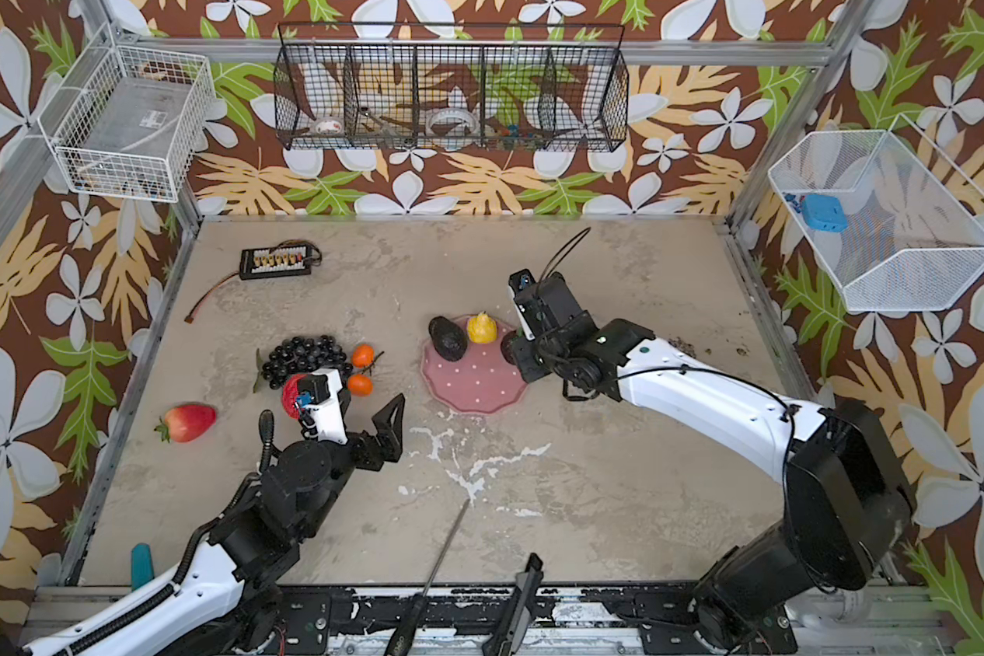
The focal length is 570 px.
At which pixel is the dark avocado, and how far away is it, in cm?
(451, 342), 96.4 cm
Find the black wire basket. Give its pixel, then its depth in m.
(370, 87), 0.987 m
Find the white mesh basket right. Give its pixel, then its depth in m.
(889, 221), 0.841 m
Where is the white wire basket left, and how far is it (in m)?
(127, 121), 0.863 m
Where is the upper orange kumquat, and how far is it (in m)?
(363, 356), 0.977 m
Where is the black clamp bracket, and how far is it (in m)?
(497, 652), 0.716 m
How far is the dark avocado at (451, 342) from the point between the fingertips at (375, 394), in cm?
20.5
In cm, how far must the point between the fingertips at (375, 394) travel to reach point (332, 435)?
11.2
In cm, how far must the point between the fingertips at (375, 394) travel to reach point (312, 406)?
14.1
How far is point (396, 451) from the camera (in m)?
0.72
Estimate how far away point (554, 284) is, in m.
0.67
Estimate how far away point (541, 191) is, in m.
1.22
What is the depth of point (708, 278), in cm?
114.2
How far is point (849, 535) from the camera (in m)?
0.44
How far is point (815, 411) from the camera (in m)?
0.48
